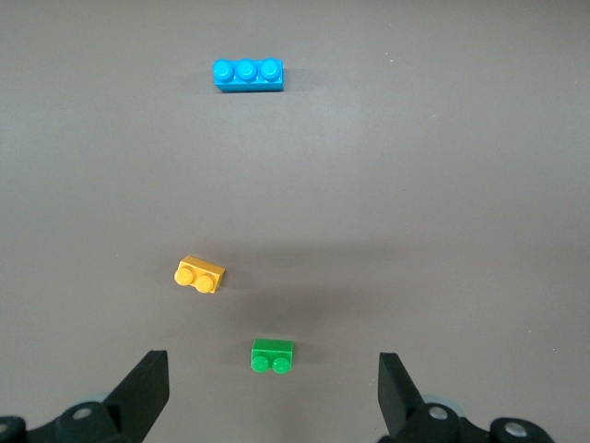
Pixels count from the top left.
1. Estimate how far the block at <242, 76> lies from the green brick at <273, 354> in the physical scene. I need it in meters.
About 0.40 m
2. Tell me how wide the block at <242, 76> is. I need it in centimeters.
About 4 cm
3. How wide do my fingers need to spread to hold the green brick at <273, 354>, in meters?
About 0.04 m
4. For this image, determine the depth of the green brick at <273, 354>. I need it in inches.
About 21 in
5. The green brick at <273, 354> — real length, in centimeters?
About 6 cm
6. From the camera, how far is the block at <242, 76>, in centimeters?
About 48 cm
